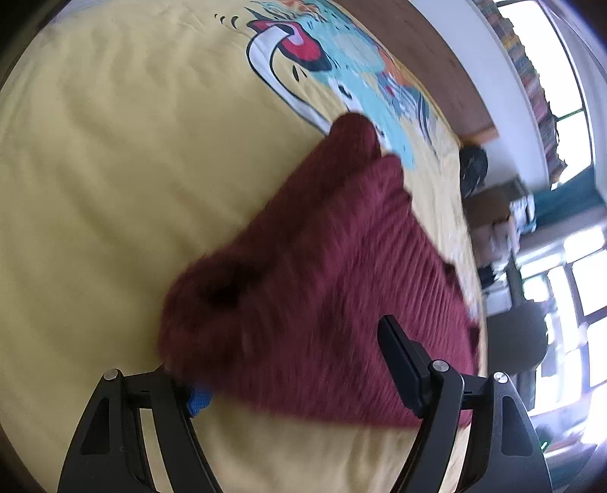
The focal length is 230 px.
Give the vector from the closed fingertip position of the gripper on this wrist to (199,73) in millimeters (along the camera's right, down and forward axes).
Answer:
(-109, -224, 38)

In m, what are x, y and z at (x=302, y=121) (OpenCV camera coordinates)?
(-0.003, -0.162, 0.251)

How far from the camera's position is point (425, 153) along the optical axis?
730 mm

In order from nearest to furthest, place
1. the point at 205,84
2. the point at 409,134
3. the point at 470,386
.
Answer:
the point at 470,386
the point at 205,84
the point at 409,134

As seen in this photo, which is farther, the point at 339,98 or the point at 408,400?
the point at 339,98

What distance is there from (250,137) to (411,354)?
204 millimetres

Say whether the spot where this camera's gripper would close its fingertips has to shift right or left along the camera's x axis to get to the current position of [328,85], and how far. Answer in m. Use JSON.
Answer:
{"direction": "right", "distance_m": 0.045}

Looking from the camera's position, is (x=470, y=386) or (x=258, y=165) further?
(x=258, y=165)

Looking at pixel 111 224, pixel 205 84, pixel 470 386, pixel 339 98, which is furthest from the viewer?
pixel 339 98

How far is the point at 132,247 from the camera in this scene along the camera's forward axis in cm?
10.5

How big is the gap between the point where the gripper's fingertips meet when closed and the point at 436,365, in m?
0.079

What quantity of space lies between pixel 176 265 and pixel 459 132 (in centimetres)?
187.0

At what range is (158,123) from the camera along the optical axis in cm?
13.1

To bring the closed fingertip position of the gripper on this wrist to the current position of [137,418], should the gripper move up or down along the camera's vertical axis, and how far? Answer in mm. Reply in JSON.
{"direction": "down", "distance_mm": 27}

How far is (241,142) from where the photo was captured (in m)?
0.178

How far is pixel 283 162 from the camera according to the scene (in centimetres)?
20.6

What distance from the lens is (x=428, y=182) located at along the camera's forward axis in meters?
0.586

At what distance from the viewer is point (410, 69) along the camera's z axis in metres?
1.024

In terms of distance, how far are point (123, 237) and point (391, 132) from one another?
1.939ft

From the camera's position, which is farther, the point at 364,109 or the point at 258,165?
the point at 364,109

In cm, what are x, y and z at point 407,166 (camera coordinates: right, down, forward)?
(24.5, -21.0, 48.6)

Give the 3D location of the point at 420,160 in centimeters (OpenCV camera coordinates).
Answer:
(36.1, -29.4, 61.8)

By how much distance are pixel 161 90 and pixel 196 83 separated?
0.132 feet

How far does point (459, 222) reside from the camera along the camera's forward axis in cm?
82.7

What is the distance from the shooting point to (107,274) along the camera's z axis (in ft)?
0.298

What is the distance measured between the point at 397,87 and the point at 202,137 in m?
1.110

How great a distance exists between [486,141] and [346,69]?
4.899ft
